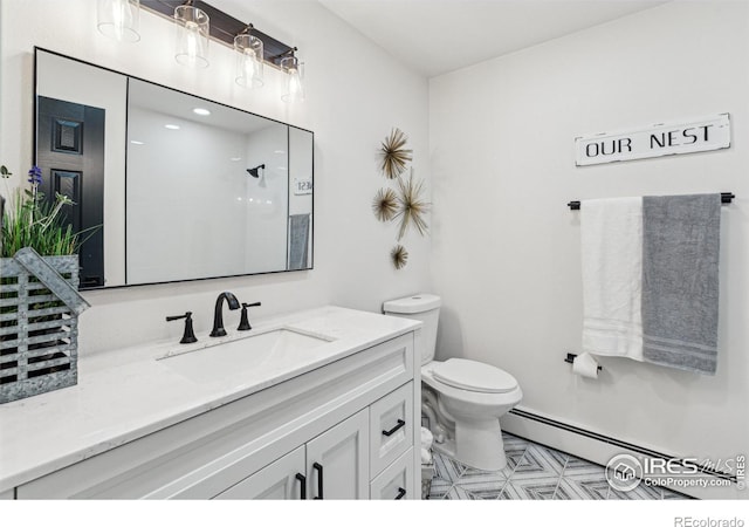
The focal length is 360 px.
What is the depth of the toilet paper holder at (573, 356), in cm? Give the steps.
Edge pixels: (565, 356), (602, 370)
Actual size ≈ 22.4 cm
Apparent size = sqrt((602 - 565)^2 + (370 - 356)^2) = 40 px
Distance = focal length * actual size / apparent size = 360 * 22.4 / 40 = 201.6 cm
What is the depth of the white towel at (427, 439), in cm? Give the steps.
Edge pixels: (425, 427), (425, 449)
Actual size ≈ 10.6 cm
Apparent size = 449 - 427 = 22 px
Distance = focal length * actual size / apparent size = 360 * 10.6 / 22 = 173.5 cm
